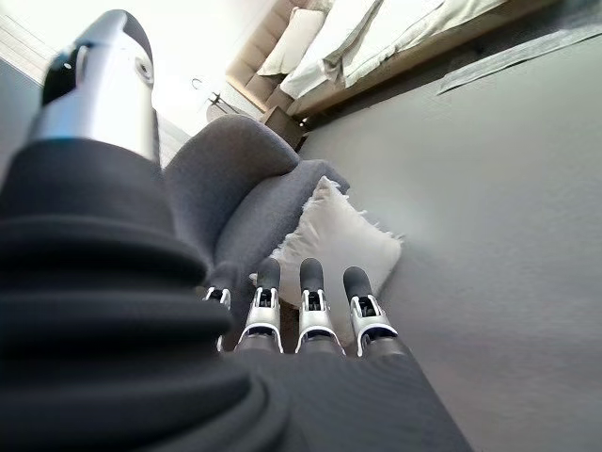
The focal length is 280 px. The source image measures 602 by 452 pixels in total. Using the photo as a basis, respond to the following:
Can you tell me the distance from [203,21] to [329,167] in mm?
2188

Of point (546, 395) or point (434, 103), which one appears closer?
point (546, 395)

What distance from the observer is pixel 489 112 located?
40.14 inches

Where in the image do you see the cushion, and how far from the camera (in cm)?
(331, 247), 85.7 cm

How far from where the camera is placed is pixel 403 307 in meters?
0.888

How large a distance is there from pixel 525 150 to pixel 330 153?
1.181 m

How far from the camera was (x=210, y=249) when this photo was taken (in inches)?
51.43

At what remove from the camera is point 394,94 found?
64.46 inches

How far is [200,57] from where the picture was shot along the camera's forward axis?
7.816 feet

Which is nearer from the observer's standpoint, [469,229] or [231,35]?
[469,229]

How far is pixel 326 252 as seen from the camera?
0.854 meters

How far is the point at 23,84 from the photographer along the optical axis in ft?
3.976

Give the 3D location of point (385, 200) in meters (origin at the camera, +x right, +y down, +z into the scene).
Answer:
(0.484, -0.128, 1.226)

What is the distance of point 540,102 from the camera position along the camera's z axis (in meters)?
0.877

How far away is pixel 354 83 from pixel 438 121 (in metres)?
0.666

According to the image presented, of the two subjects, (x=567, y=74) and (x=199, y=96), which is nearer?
(x=567, y=74)

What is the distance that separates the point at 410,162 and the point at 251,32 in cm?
219.1

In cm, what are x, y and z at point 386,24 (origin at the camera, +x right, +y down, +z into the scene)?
(54.3, -100.3, 135.5)
